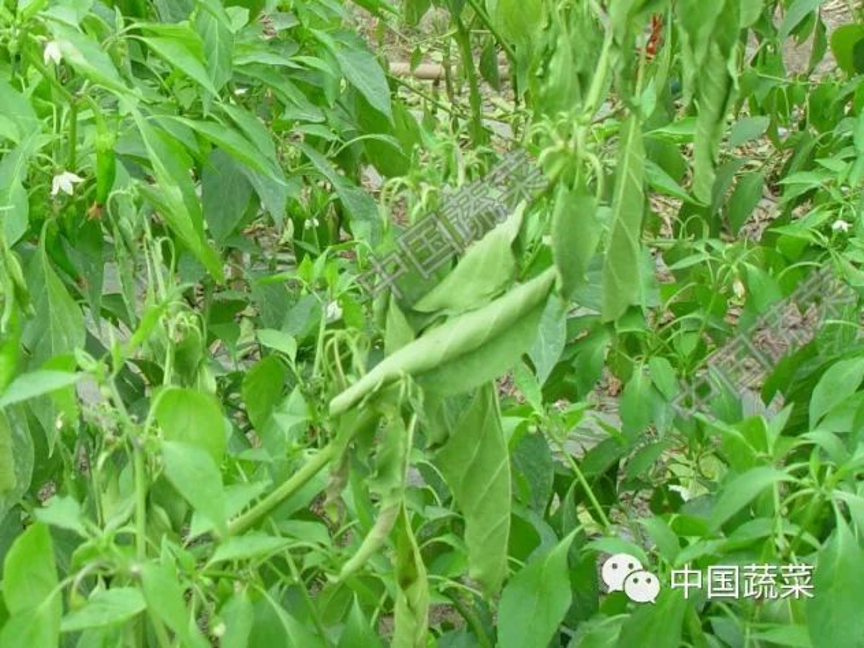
Query: how wide would u say the green stem at (302,475) is
Result: 0.01 metres
Query: From this vantage point, how far off is the drooping leaf at (480,486)?
Result: 1.33 metres
Query: How long is the drooping leaf at (480,486) in reality?
Result: 0.11 metres
